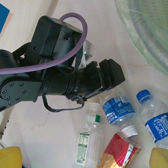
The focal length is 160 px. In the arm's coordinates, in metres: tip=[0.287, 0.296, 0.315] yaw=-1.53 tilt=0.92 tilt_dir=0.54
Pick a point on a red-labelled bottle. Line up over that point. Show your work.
Red-labelled bottle: at (117, 157)
Where the gripper would land: (160, 151)
Offset right in the picture ≈ -0.074 m
Offset up in the picture ≈ -0.011 m
Picture right, in the arm's axes = (cos(yaw), sin(yaw)) = (cos(-1.53), sin(-1.53)) = (0.041, -0.999)
Picture up, in the arm's axes = (-sin(yaw), cos(yaw)) = (0.999, 0.041)
Move = offset right * picture right + offset up * picture up = -0.074 * (0.041, -0.999) + (-0.011) * (0.999, 0.041) = (-0.014, 0.073) m
New position = tip + move = (0.287, 0.296) + (-0.014, 0.073) = (0.273, 0.369) m
Length of the move = sqrt((-0.014)^2 + 0.073^2) = 0.074 m
Lined up to begin with (within 0.02 m)? 0.074 >= 0.02, so no
